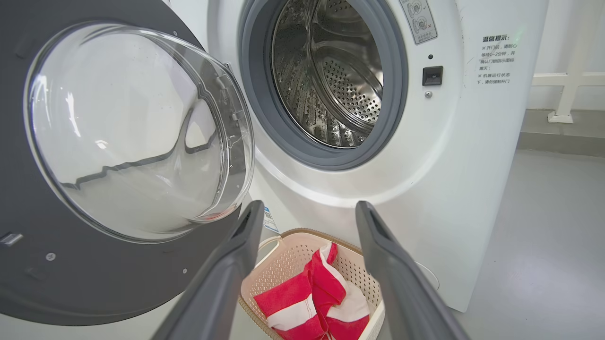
Input: Is the black printed notice farther from the camera or closer to it than the basket located at [286, 259]?
A: closer B: farther
Output: A
Input: In the camera view, which way is the black printed notice from the basket located at [286, 259]: left or right?
A: left B: right
Output: B
Input: Relative to the photo, should the black printed notice be pushed down or up so it arrives at the basket located at [286, 259]?
A: down B: up
Output: A
